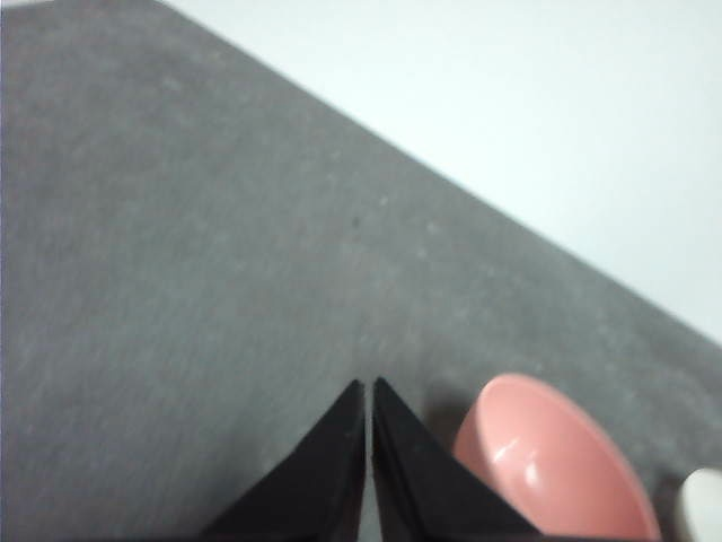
Lining my fingers up with the bowl near <554, 465> takes a sideways move of 11.6 cm to the right.
From the viewpoint of this photo, the bowl near <554, 465> is 32.7 cm away.
